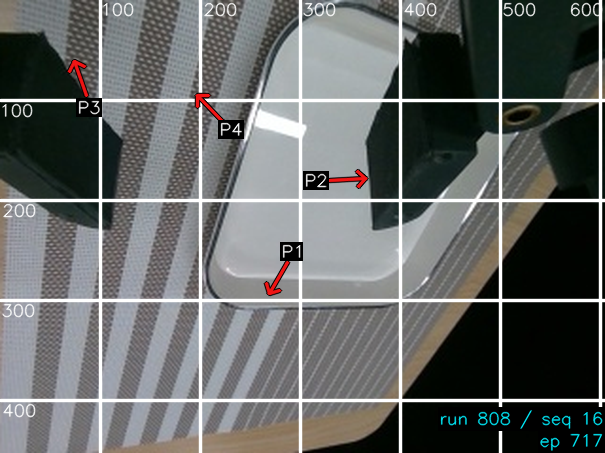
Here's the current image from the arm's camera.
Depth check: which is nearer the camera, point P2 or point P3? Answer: Point P3.
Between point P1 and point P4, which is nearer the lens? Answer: Point P4.
